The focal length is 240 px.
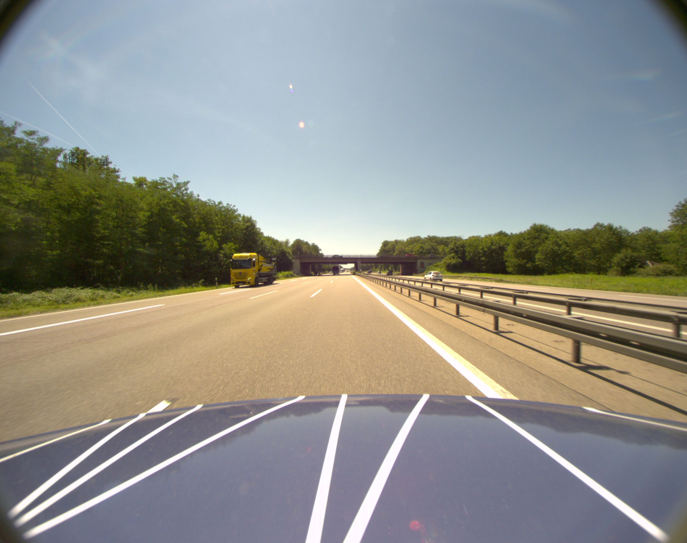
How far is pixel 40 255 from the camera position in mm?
17539

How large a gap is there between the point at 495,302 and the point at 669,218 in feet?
157

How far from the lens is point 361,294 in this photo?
1622cm

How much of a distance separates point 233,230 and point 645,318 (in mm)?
45287

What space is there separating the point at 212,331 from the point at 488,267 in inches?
3251

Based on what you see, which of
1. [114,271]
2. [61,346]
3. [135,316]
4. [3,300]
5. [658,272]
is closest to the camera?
[61,346]

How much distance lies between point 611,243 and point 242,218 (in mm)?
77500

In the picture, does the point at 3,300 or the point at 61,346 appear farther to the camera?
the point at 3,300

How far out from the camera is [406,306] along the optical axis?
10.4 m

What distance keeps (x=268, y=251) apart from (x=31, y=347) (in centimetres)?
5254

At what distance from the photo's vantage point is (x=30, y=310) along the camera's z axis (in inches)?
496

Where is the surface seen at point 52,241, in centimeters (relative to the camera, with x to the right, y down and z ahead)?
(-2412, -266, 1992)

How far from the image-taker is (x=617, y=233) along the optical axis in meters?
50.9

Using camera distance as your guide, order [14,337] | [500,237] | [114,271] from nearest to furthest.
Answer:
[14,337] → [114,271] → [500,237]

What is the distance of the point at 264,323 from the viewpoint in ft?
26.2

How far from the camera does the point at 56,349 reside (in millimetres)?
5743

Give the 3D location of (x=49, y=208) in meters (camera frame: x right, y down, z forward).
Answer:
(-27.53, -6.14, 22.45)

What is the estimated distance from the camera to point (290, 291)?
20.0m

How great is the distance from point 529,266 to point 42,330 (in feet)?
245

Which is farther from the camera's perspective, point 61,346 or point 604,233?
point 604,233

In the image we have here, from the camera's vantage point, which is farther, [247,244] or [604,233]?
[604,233]

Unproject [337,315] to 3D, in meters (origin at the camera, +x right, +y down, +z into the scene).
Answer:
(-0.27, 1.53, 8.96)

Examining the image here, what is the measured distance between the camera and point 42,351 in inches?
221
